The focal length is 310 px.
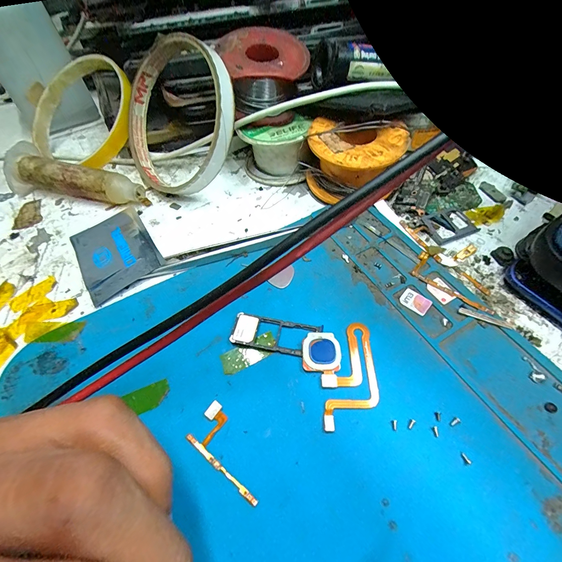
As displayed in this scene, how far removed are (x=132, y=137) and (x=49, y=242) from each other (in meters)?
0.082

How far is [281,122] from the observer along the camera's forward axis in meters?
0.181

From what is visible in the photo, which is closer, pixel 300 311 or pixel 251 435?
pixel 251 435

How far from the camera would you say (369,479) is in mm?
104

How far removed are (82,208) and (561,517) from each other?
0.858ft

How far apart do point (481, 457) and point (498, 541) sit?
0.022m

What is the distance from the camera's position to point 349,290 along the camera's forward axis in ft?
0.482

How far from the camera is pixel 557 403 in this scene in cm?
11.3

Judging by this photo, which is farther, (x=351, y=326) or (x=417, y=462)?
(x=351, y=326)

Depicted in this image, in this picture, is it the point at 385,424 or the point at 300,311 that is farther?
the point at 300,311

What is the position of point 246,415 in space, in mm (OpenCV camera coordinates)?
(-13, 51, 118)

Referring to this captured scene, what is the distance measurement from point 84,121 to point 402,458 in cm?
33.3

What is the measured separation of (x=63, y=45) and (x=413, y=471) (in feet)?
1.129

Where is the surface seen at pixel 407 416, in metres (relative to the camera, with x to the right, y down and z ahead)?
(0.046, 0.049, 0.113)

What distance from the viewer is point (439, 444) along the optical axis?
108mm

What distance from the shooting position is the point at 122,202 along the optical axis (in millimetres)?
192

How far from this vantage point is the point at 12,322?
0.494 ft

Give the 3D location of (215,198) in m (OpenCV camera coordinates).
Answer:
(-0.040, -0.051, 0.192)

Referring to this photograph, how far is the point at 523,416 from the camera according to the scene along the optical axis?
0.112 meters

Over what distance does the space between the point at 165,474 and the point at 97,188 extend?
0.164 m

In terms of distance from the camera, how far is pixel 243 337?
5.25 inches
